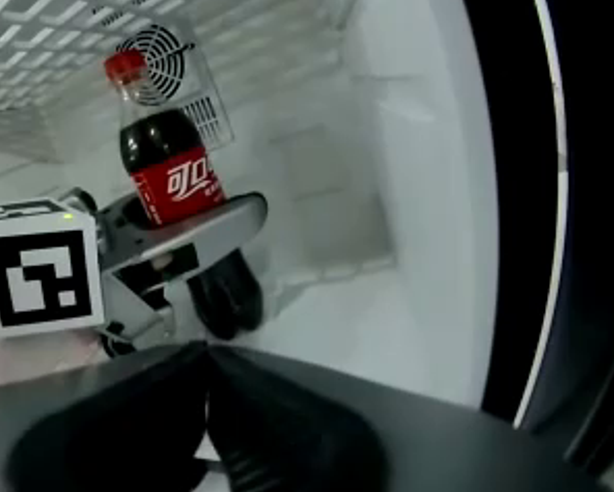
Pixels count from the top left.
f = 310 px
Q1. i need the depth for point [272, 44]
A1. roughly 22.5 centimetres

Q2. how far is point [160, 115] from the bottle @ [166, 167] in real life
A2. roughly 3.5 centimetres

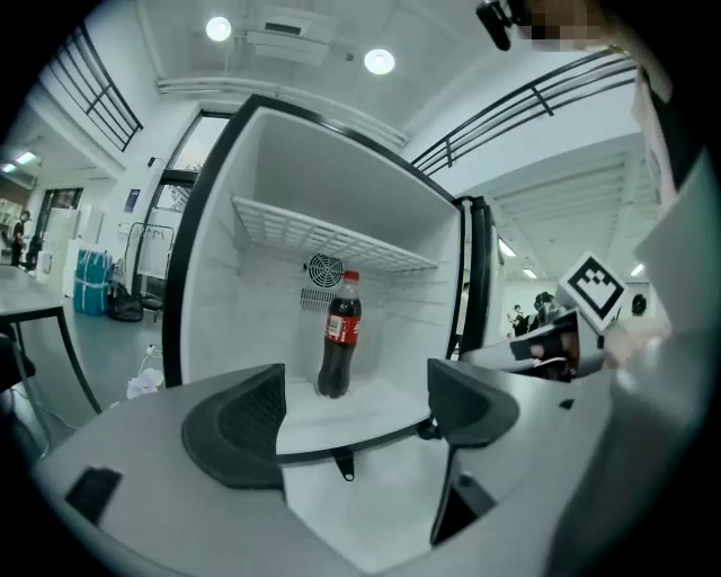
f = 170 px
Q3. i need the depth for the bottle @ [339, 335]
A3. roughly 29.4 centimetres

Q4. how far is the bottle @ [339, 335] from point [245, 320] in real life
A4. roughly 20.4 centimetres

